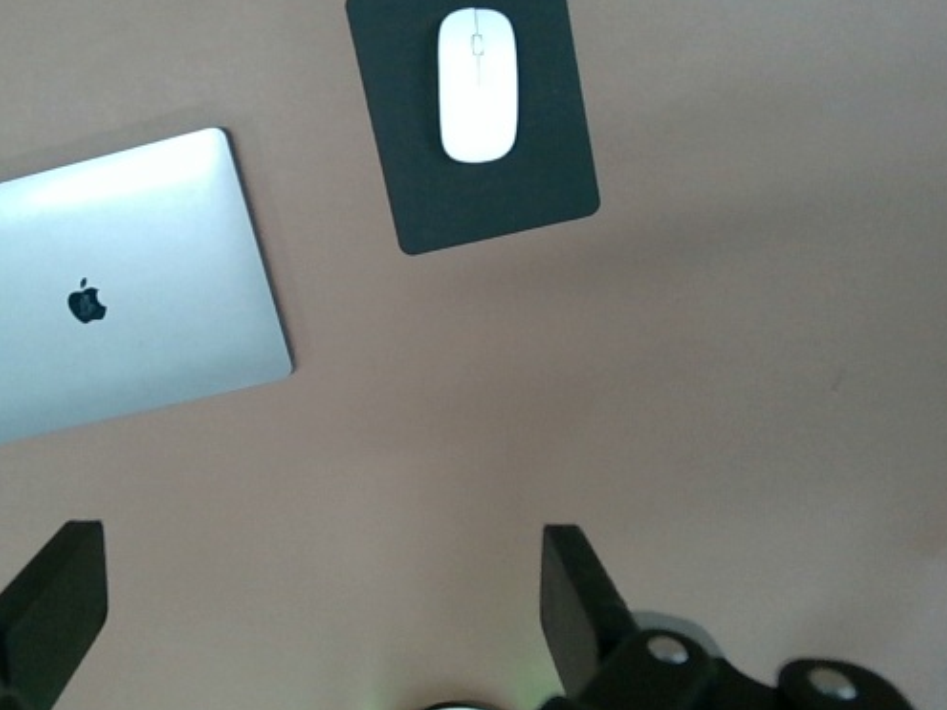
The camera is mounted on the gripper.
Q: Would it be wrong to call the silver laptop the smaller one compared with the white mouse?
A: yes
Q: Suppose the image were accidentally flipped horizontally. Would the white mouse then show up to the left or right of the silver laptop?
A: left
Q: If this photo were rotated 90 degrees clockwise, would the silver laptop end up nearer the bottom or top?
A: top
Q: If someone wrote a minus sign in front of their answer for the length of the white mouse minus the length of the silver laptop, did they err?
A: no
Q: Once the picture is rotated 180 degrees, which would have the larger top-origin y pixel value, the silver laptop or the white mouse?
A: the white mouse
